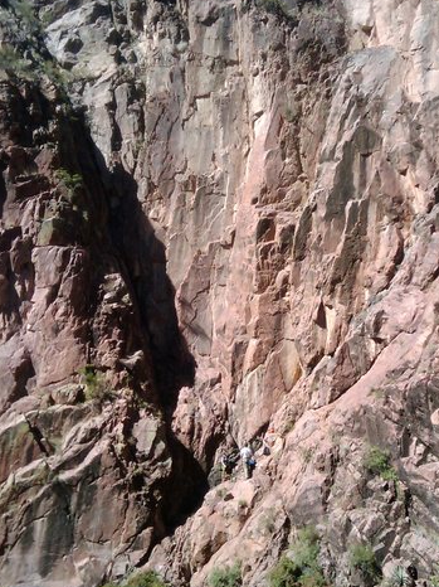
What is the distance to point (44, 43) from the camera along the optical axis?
31.2 meters

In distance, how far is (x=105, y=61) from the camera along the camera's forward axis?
1166 inches

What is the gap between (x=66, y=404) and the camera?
19.7 meters

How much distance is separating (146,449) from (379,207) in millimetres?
9608

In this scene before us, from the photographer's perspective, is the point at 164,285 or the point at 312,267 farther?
the point at 164,285

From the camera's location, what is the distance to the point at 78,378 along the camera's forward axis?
2016 cm

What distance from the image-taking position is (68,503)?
60.0 ft

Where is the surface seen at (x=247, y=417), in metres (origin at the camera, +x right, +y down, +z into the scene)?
(0.85, 3.78, 20.71)

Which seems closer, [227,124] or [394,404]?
[394,404]

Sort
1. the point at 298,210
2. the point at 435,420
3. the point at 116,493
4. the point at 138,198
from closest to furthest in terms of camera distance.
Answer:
1. the point at 435,420
2. the point at 116,493
3. the point at 298,210
4. the point at 138,198

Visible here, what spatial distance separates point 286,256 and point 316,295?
199 cm

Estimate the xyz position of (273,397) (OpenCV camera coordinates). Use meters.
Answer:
(1.64, 3.14, 20.51)

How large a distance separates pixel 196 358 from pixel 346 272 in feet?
20.7

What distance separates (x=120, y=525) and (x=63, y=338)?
582cm

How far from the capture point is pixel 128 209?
2617 cm

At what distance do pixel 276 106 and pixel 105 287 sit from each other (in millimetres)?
8572

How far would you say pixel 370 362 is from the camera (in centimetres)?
1732

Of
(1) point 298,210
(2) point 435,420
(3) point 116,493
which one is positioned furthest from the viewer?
(1) point 298,210

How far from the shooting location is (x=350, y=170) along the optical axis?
20.4 m

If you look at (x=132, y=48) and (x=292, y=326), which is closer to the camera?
(x=292, y=326)

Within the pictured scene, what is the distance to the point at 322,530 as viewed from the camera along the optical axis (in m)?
15.4

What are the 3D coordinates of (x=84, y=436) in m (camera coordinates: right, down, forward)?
(-3.77, 4.00, 19.11)

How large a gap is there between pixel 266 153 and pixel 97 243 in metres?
6.53
